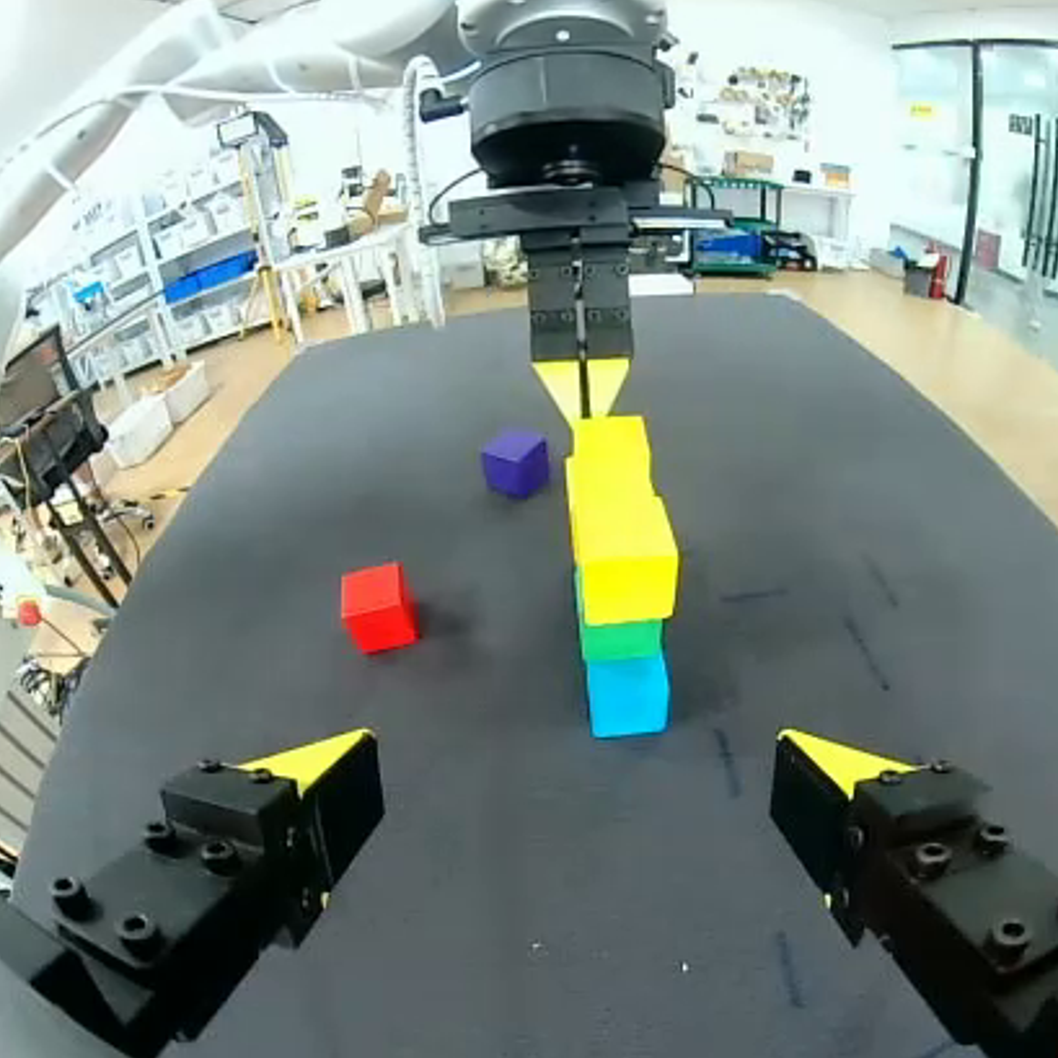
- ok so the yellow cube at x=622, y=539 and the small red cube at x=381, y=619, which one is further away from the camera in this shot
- That would be the small red cube.
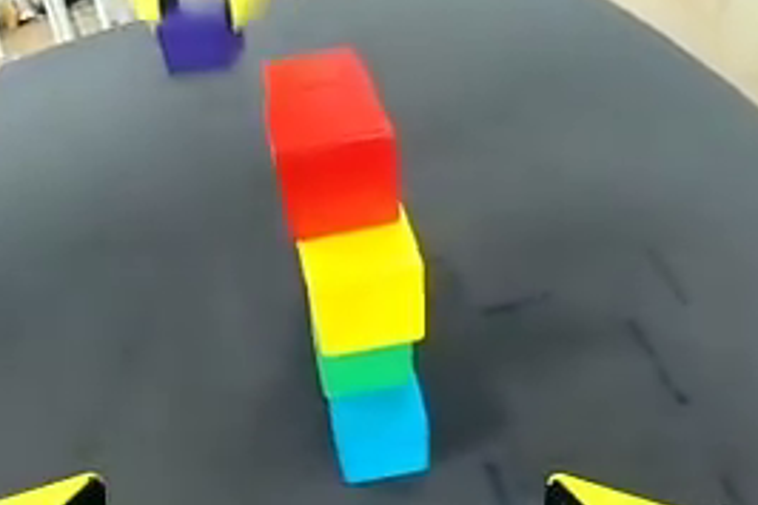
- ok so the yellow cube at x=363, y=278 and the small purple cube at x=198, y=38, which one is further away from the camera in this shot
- That would be the small purple cube.
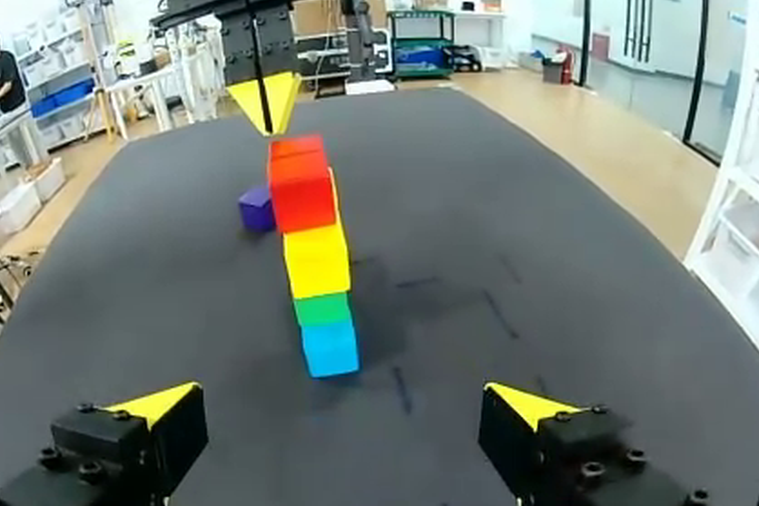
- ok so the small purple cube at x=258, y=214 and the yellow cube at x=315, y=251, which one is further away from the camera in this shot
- That would be the small purple cube.
